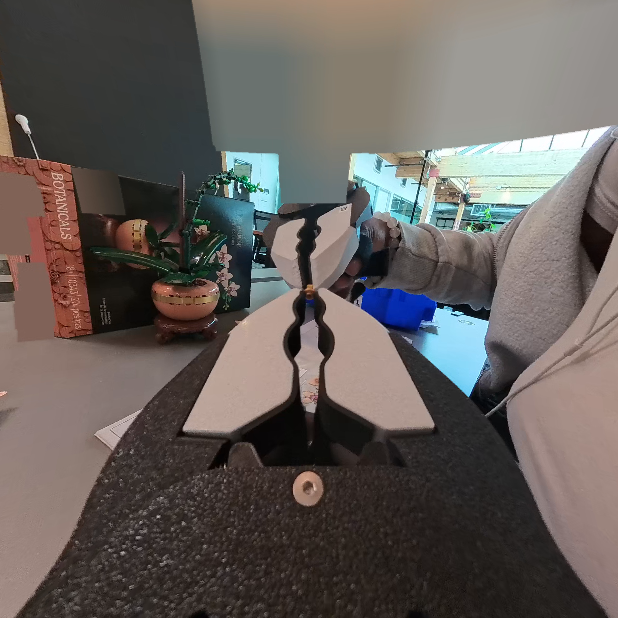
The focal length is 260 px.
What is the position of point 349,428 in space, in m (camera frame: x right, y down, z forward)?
(0.011, 0.032, 0.068)

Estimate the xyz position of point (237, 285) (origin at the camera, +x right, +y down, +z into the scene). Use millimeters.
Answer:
(-128, -41, 463)

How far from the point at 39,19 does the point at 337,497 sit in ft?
1.955

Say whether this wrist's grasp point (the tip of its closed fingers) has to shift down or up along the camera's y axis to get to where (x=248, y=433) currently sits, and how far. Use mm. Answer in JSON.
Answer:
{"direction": "down", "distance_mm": 40}

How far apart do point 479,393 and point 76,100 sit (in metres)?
0.673

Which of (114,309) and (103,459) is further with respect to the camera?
(114,309)

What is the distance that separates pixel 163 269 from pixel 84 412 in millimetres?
171

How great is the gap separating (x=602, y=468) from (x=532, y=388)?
7.1cm

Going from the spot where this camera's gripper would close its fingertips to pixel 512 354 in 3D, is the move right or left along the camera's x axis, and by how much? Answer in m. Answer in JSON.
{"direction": "right", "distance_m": 0.192}

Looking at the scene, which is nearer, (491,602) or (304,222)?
(491,602)

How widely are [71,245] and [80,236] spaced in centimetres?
1.3

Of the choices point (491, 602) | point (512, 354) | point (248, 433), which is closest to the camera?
point (491, 602)

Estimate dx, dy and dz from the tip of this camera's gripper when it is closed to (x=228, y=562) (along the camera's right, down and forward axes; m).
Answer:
(-0.013, 0.049, -0.103)

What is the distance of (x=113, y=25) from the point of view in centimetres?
38.2

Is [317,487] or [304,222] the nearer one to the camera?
[317,487]

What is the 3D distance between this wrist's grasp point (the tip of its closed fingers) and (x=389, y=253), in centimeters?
16.7

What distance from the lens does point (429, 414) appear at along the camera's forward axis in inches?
2.64

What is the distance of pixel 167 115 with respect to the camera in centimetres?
43.9

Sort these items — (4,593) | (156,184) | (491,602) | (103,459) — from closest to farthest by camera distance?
(491,602), (4,593), (103,459), (156,184)

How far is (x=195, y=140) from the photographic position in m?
0.477

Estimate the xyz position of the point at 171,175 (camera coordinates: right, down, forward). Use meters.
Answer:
(-0.238, -0.230, 0.448)

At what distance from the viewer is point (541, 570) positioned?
0.043 metres

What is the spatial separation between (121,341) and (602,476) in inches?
16.27

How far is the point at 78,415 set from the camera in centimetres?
20.0

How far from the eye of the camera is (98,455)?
0.560ft

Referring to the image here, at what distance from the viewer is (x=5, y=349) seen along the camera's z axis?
10.69 inches

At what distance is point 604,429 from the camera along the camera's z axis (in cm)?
11.9
